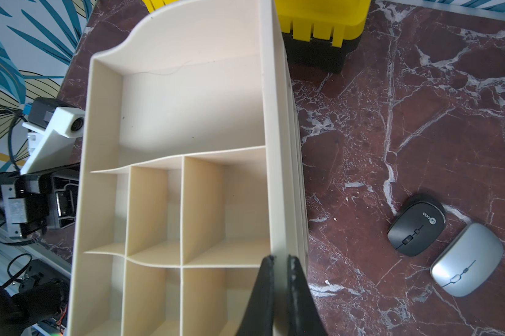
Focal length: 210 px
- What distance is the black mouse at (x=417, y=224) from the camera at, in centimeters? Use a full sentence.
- The distance between the lens and the black mouse at (x=417, y=224) is 32.4 centimeters.
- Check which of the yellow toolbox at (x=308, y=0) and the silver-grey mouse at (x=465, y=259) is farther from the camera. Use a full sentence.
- In terms of distance to the camera, between the yellow toolbox at (x=308, y=0) and the silver-grey mouse at (x=465, y=259) the larger belongs to the silver-grey mouse.
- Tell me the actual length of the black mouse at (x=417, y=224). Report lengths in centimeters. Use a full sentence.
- A ruler laid along the black mouse at (x=417, y=224) would read about 9.9 centimeters.
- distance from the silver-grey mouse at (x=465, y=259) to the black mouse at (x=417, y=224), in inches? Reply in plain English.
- Straight-line distance, the silver-grey mouse at (x=465, y=259) to the black mouse at (x=417, y=224): 3.2 inches.
